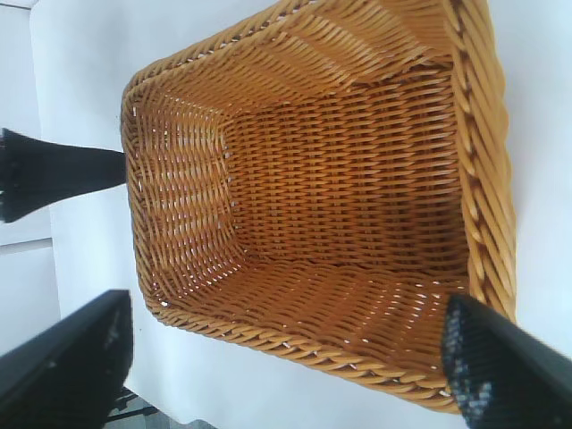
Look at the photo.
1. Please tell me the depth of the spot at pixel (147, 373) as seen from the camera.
20.6 inches
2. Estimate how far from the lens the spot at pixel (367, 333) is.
8.9 inches
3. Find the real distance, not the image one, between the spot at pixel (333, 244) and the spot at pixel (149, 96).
6.8 inches
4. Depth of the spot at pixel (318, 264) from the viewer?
12.9 inches
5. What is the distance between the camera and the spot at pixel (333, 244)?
12.5 inches
